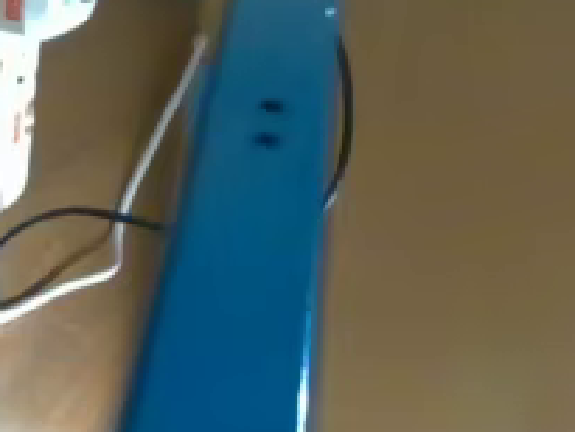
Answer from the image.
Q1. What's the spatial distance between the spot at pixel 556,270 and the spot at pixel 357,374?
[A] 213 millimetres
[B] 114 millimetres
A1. A

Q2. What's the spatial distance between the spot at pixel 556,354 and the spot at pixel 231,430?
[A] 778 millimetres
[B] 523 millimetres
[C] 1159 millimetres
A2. A

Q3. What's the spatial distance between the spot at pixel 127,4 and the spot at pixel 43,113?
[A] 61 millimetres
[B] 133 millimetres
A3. B

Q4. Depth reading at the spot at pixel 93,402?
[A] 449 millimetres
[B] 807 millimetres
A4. B

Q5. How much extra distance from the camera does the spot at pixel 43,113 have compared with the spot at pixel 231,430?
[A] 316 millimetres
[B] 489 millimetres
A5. B

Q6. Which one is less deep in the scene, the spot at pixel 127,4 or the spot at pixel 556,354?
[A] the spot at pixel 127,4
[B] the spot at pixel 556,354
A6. A

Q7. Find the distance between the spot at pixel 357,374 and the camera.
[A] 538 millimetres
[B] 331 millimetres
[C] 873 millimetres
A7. C

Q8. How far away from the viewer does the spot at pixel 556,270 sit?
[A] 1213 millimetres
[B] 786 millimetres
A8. B

